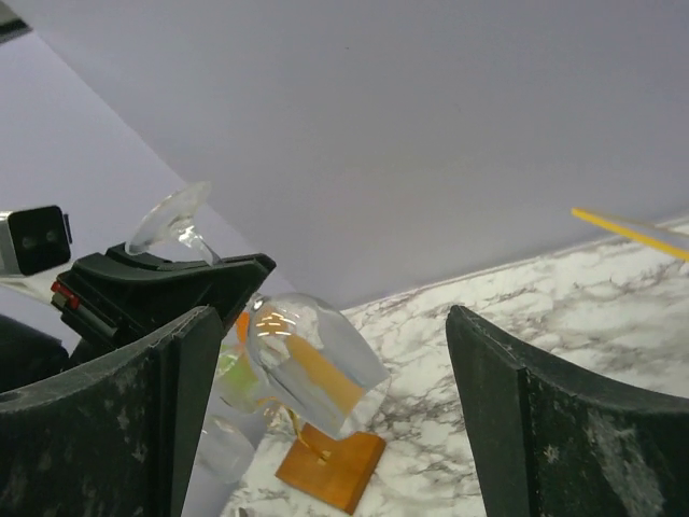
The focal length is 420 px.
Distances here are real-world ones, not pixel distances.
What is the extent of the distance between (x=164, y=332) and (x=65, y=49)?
1.035 m

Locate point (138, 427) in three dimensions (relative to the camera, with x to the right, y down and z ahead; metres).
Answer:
(-0.046, 0.036, 0.091)

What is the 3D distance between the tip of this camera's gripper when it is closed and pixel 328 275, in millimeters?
932

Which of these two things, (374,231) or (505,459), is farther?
(374,231)

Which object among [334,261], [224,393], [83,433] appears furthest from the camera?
[334,261]

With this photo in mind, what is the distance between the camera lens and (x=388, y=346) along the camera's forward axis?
88.2 cm

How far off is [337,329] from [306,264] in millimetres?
820

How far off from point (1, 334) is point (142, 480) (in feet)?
0.891

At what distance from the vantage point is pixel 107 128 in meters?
0.927

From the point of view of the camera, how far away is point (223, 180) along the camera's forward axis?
0.975m

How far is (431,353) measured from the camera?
776 mm

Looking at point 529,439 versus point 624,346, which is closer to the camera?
point 529,439

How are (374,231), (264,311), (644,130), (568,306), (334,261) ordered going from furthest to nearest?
(334,261) → (374,231) → (568,306) → (644,130) → (264,311)

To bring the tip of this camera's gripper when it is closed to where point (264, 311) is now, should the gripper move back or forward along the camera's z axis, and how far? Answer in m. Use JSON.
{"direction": "forward", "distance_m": 0.122}

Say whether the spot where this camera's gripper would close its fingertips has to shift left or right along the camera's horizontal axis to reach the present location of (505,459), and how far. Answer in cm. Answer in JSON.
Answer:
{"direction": "right", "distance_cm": 4.1}

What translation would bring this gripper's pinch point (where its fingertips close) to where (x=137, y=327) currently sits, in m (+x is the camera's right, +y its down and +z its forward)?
(-0.127, 0.022, 0.115)

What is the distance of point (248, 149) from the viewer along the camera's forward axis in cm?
87.6

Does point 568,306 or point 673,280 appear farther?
point 568,306

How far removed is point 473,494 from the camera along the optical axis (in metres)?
0.528

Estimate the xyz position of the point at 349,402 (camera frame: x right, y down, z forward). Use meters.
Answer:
(0.001, 0.089, 0.266)

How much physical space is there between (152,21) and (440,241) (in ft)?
2.212

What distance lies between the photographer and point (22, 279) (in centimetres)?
26.8

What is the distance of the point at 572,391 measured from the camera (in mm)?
72

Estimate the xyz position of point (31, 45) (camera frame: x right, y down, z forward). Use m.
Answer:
(-0.654, -0.446, 0.863)

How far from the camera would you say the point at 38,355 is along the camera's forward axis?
0.293m

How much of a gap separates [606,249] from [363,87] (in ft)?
1.568

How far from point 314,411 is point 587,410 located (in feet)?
0.742
